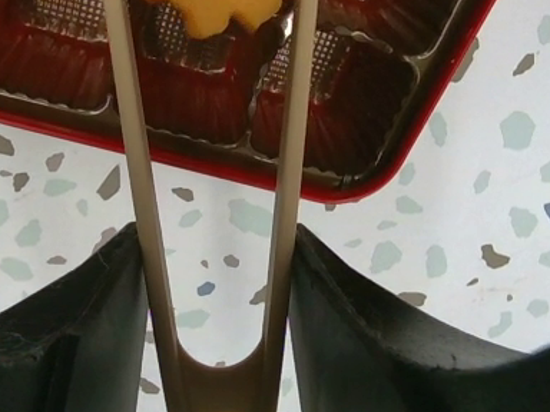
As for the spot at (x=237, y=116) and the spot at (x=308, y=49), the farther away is the spot at (x=237, y=116).
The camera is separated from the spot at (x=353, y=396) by 80 mm.
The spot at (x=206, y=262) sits 265 mm from the camera.
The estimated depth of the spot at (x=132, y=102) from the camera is 124 mm.
